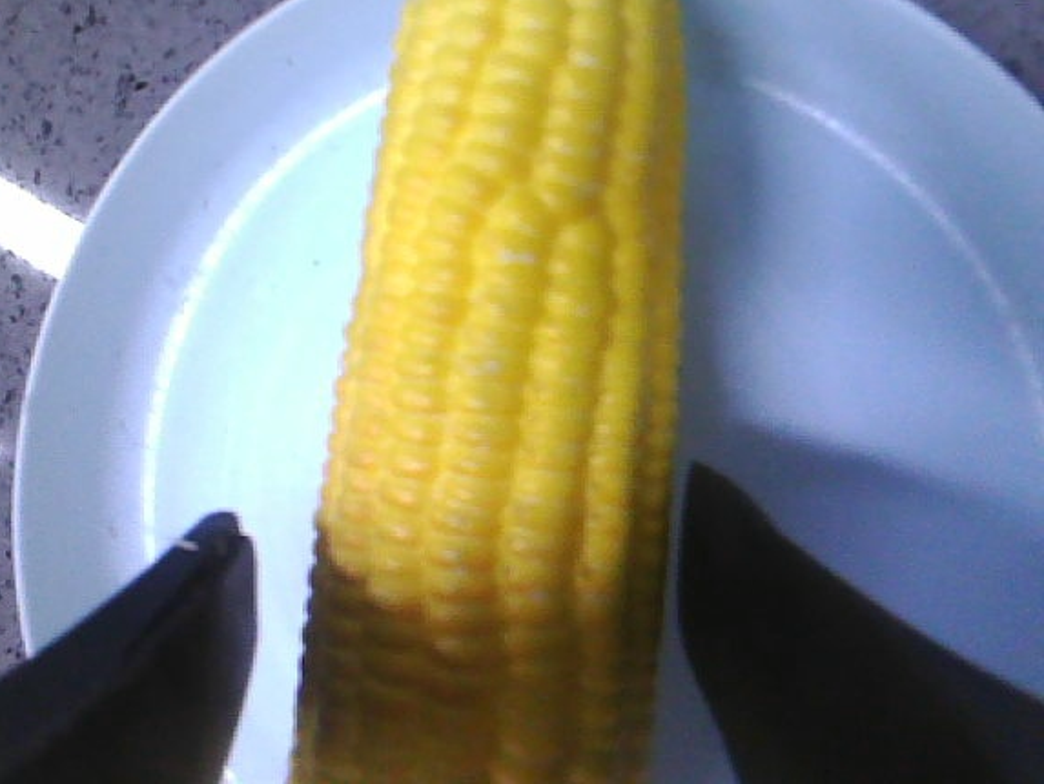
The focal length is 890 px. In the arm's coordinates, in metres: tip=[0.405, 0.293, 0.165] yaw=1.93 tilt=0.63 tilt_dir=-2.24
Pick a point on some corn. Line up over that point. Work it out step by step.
Corn: pixel (483, 633)
Where the gripper would land: (478, 571)
Offset right in the picture: about 0.007 m
Offset up in the picture: about -0.005 m
Picture right, in the arm's axes = (cos(yaw), sin(yaw)) = (cos(1.93), sin(1.93)) = (-0.352, 0.936)
Picture up, in the arm's axes = (-sin(yaw), cos(yaw)) = (-0.936, -0.352)
Move = offset right * picture right + offset up * picture up = 0.007 * (-0.352, 0.936) + (-0.005) * (-0.936, -0.352) = (0.002, 0.008) m
Target = tip + move = (0.405, 0.293) + (0.002, 0.008) = (0.407, 0.301) m
Distance to move = sqrt(0.002^2 + 0.008^2) = 0.008 m
Lined up before moving (within 0.02 m)? 0.008 < 0.02, so yes
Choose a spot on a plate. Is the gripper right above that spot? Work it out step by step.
Plate: pixel (864, 338)
Where the gripper would land: (478, 571)
Offset right in the picture: about 0.049 m
Offset up in the picture: about 0.032 m
Picture right, in the arm's axes = (cos(yaw), sin(yaw)) = (cos(1.93), sin(1.93)) = (-0.352, 0.936)
Picture up, in the arm's axes = (-sin(yaw), cos(yaw)) = (-0.936, -0.352)
Move = offset right * picture right + offset up * picture up = 0.049 * (-0.352, 0.936) + 0.032 * (-0.936, -0.352) = (-0.047, 0.035) m
Target = tip + move = (0.405, 0.293) + (-0.047, 0.035) = (0.358, 0.328) m
Distance to move = sqrt((-0.047)^2 + 0.035^2) = 0.059 m
Lined up (within 0.02 m)? 0.059 >= 0.02, so no
